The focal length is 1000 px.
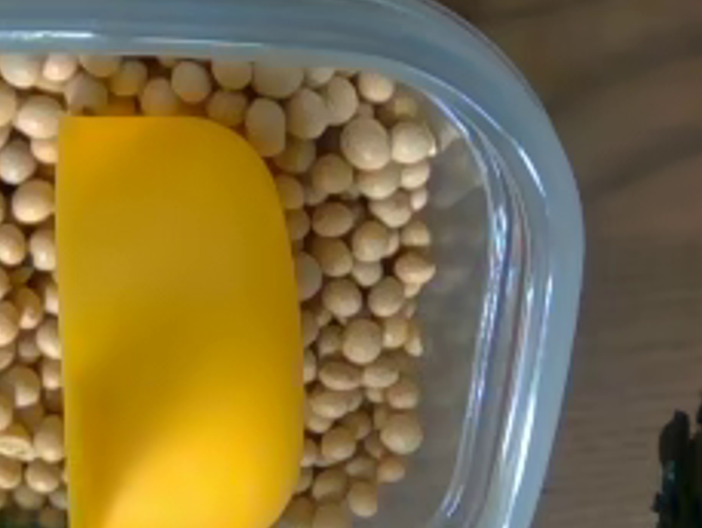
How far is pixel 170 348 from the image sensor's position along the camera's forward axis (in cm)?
13.1

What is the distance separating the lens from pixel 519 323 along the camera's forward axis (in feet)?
0.488

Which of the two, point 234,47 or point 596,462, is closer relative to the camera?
point 234,47

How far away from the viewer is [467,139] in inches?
5.52

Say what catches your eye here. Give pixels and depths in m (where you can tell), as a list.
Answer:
- yellow scoop (173,342): 0.132 m
- clear plastic tub (519,176)

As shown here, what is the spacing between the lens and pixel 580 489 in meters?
0.265

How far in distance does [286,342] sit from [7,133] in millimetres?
50

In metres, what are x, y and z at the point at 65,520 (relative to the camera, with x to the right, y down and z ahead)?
(-0.050, 0.045, 0.171)

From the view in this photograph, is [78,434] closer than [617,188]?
Yes

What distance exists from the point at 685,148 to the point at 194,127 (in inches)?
4.84

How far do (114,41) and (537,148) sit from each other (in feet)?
0.182

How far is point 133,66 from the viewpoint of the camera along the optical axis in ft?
0.440

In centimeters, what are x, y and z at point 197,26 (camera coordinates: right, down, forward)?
(-1.9, -2.9, 11.8)

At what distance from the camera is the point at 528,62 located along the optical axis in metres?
0.205

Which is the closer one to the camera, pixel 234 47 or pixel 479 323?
pixel 234 47

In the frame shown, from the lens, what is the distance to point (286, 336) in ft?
0.459

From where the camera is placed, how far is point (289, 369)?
14.0cm
